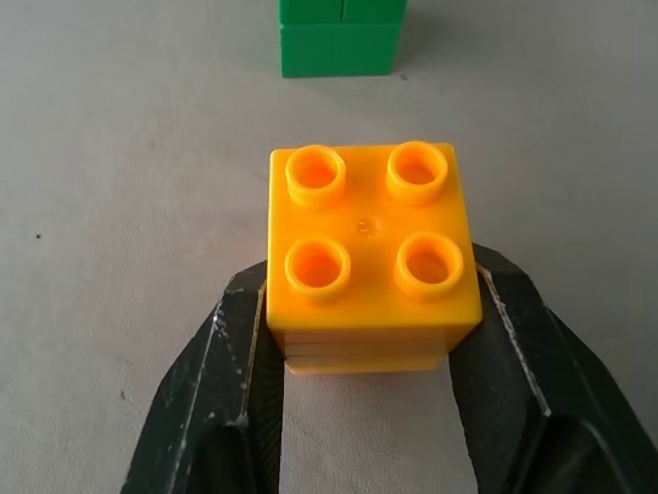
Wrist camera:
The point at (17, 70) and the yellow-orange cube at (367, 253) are 12.8 centimetres apart.
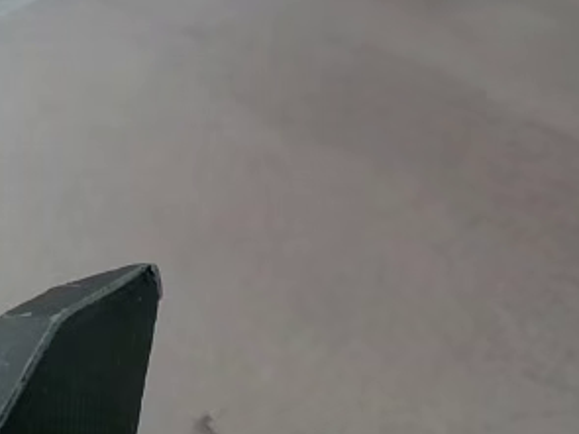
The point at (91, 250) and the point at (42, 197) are 2.9 centimetres apart.
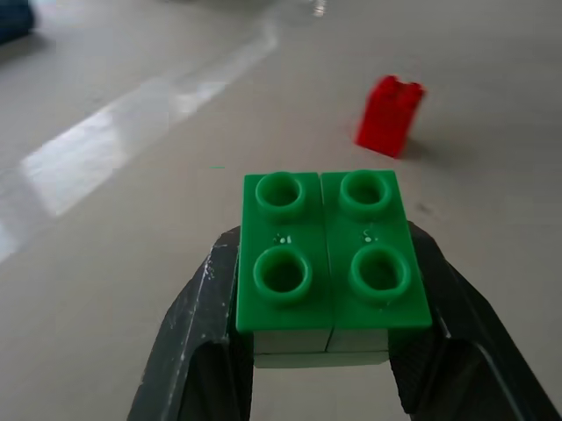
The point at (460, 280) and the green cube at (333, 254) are 2.6 centimetres apart.
